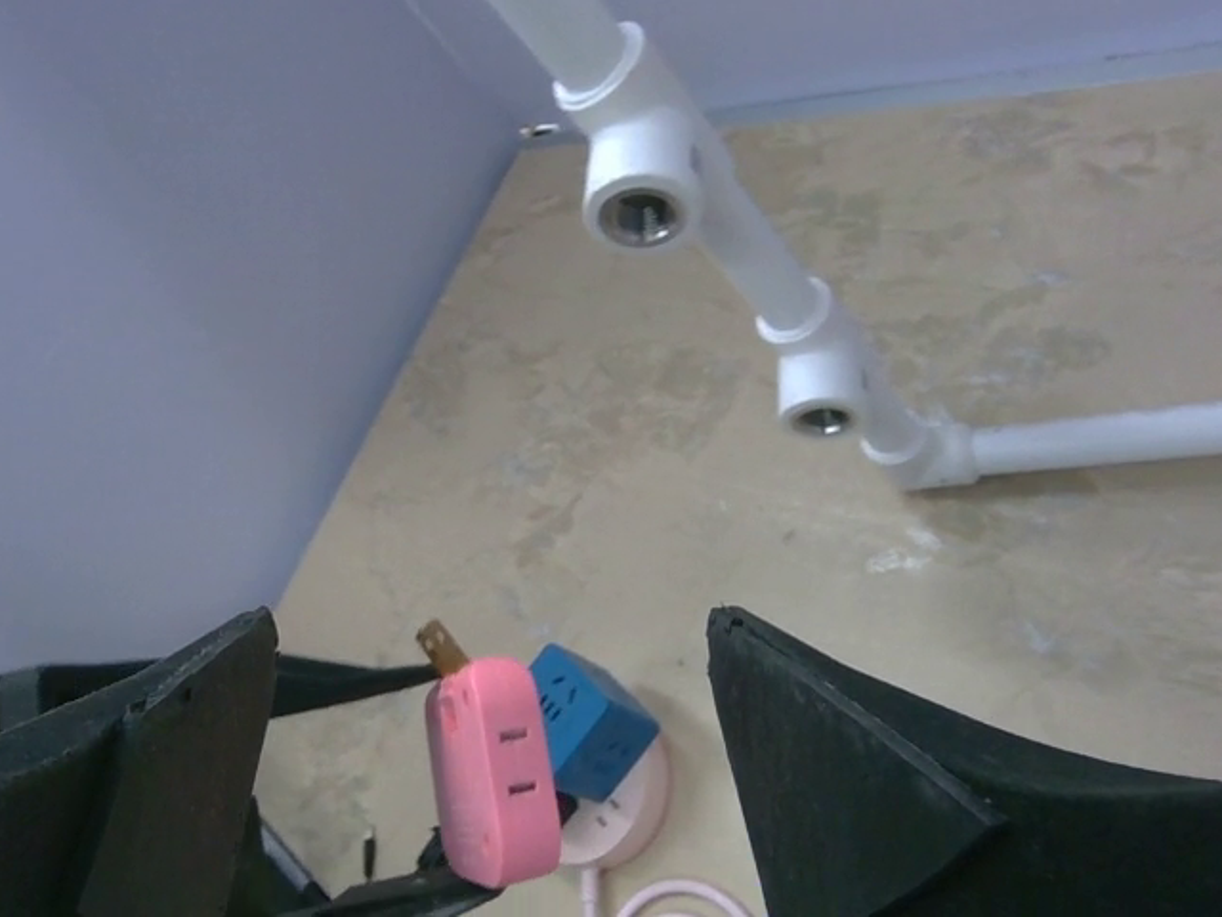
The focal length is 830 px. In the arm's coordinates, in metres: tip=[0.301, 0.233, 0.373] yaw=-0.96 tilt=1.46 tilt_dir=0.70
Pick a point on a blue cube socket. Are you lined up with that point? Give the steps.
Blue cube socket: pixel (602, 726)
Where the gripper would land, going straight down: (980, 879)
Gap right in the picture ≈ -0.146 m
Gap up in the picture ≈ 0.080 m
Picture right, in the arm's axes = (cos(yaw), sin(yaw)) = (cos(-0.96), sin(-0.96)) = (0.574, -0.819)
Picture up, in the arm's axes = (-sin(yaw), cos(yaw)) = (0.819, 0.574)
Move = gap right × picture right + gap up × picture up = -0.146 × (0.574, -0.819) + 0.080 × (0.819, 0.574) = (-0.018, 0.165) m
New position = tip + move = (0.301, 0.233) + (-0.018, 0.165) = (0.283, 0.398) m
Distance to move = √((-0.018)² + 0.165²) = 0.166 m
Lined up (within 0.02 m)? 0.166 ≥ 0.02, so no
